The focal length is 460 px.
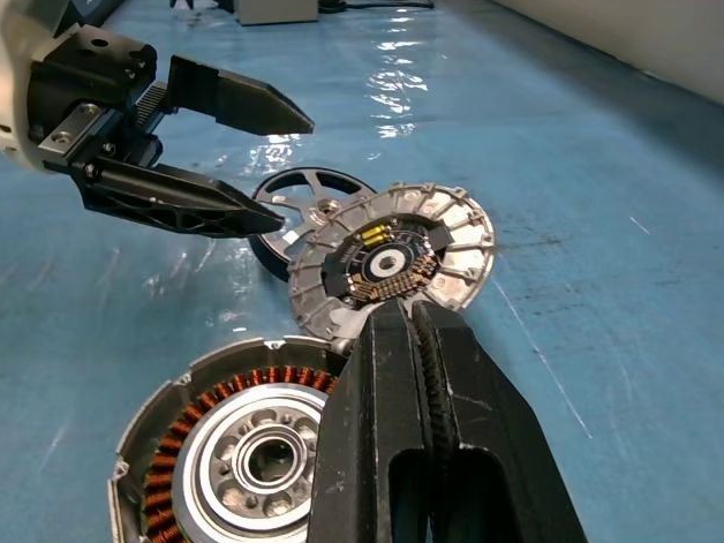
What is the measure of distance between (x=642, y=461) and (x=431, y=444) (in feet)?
0.53

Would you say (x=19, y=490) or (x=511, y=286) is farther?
(x=511, y=286)

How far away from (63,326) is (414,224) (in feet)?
0.58

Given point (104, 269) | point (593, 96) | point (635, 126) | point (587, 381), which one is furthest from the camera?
point (593, 96)

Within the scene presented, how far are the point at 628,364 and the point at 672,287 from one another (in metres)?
0.08

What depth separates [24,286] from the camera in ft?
0.78

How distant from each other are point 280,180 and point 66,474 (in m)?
0.17

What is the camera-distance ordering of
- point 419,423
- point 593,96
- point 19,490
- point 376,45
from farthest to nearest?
point 376,45 > point 593,96 > point 19,490 > point 419,423

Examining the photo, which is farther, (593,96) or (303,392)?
(593,96)

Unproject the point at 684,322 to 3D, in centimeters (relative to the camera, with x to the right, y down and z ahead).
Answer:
(17.0, 2.7, 24.0)

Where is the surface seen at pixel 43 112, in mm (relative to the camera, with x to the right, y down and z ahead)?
(-129, -64, 181)

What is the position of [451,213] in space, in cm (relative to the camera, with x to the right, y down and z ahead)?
(4.0, -2.6, 20.5)

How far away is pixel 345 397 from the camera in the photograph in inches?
2.80

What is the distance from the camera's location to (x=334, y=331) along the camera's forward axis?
0.18m

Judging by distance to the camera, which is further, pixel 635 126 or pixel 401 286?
pixel 635 126

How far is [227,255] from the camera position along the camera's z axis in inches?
10.42

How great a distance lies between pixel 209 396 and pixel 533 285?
18.0 cm

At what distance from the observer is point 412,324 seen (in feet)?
0.30

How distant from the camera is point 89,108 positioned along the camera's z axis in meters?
0.18

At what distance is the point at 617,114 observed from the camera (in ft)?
1.51

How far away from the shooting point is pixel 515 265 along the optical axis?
268 millimetres

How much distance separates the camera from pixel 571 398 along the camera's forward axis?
0.20 m

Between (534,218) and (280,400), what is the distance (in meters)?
0.22
